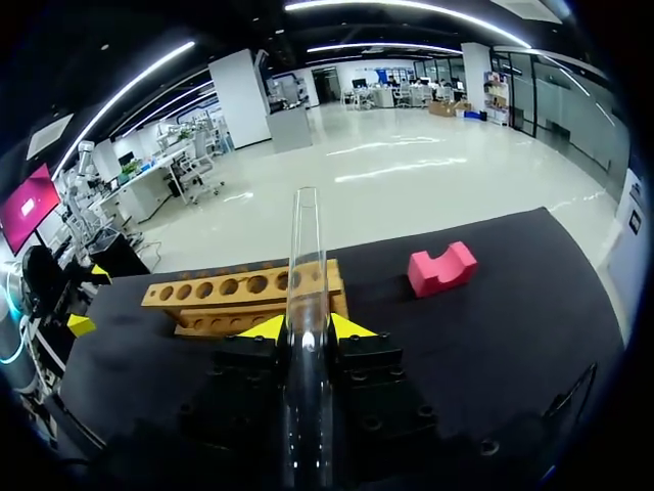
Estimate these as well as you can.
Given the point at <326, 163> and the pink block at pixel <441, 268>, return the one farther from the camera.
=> the point at <326, 163>
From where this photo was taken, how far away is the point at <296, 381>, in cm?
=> 7.8 cm
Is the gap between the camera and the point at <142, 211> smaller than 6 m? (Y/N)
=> Y
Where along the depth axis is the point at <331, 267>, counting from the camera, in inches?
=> 7.4 in
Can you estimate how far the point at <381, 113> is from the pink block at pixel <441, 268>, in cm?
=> 575.2 cm
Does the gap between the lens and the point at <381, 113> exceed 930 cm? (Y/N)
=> N
